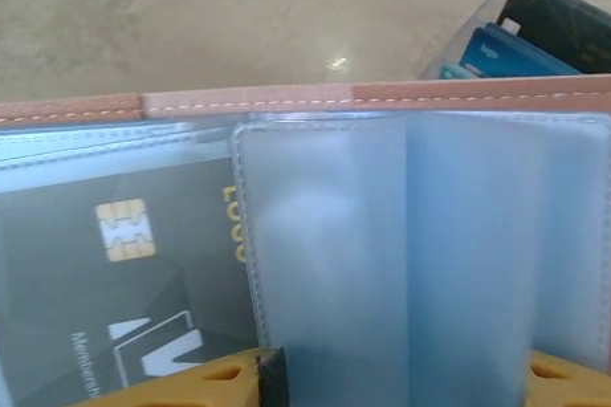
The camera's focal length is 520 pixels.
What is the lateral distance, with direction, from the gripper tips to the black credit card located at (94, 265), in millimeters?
54 mm left.

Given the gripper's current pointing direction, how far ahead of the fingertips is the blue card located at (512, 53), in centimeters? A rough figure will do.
24 cm.

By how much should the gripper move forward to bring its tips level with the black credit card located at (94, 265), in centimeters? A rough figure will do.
1 cm.

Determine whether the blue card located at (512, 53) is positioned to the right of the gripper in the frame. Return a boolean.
True

